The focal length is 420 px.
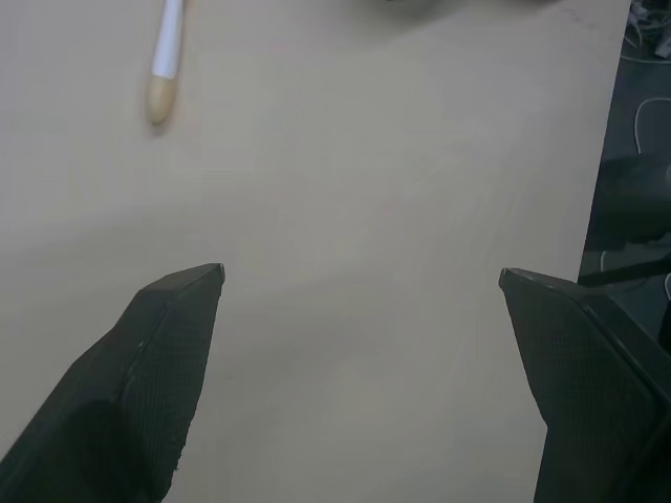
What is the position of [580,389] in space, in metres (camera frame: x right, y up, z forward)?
(0.042, -0.024, 0.070)

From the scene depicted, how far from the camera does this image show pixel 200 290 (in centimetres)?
8.5

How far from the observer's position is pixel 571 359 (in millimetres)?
73

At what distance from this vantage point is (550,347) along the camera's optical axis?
0.080m

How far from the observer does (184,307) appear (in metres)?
0.075

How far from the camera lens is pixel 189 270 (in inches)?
3.64

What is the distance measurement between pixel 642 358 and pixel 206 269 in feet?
0.267

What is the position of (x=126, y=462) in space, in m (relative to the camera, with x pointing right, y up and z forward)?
(-0.031, -0.031, 0.061)

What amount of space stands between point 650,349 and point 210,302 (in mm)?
82

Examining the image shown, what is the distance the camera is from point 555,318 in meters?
0.079

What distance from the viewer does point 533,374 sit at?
8.7 centimetres

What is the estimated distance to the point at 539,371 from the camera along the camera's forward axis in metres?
0.084

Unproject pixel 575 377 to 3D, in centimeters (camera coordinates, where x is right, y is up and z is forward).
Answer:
(4.2, -2.2, 7.2)

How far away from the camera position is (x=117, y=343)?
0.062 meters
